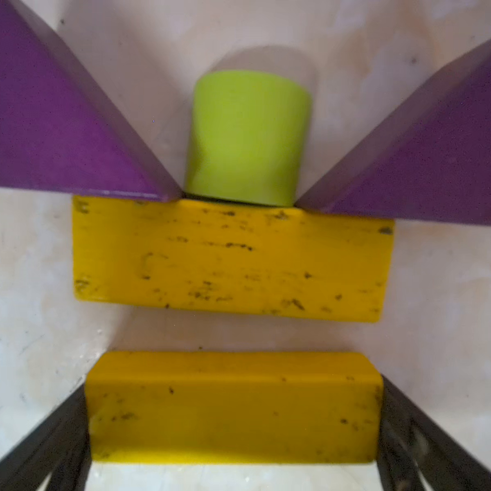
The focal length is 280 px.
Operator: Estimate the camera's range to the lime cylinder. Answer in centimeters.
Robot: 7.0
Operator: From this vantage point, how far off is the yellow block in centimeters?
Robot: 8.2
Operator: Sanity check: how long is the yellow block really in centimeters?
Robot: 8.8
Operator: Measure the straight-line distance from the yellow block at pixel (231, 408) to the lime cylinder at pixel (246, 135). Answer in centimeters.
Robot: 7.2
